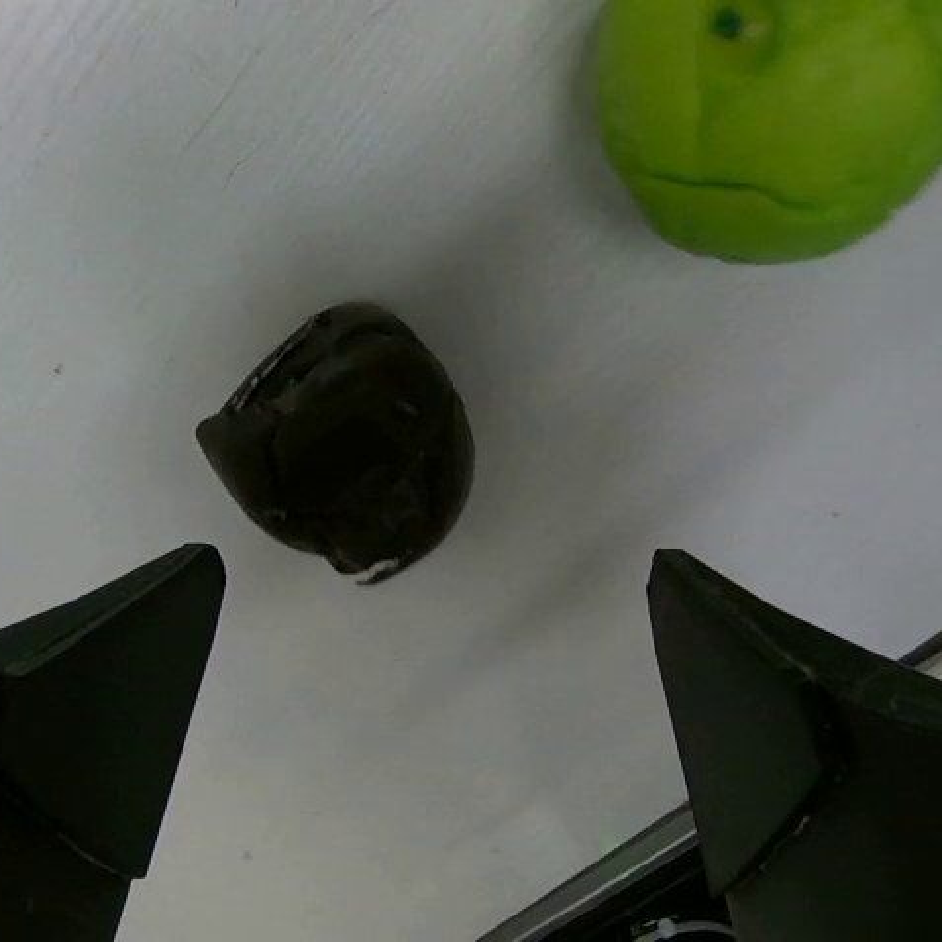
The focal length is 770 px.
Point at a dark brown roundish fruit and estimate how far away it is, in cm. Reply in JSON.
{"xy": [340, 446], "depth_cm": 15.9}
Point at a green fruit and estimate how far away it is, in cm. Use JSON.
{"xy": [772, 126], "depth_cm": 12.0}
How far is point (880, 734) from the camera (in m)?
0.064
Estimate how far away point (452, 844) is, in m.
0.324
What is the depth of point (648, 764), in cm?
31.1
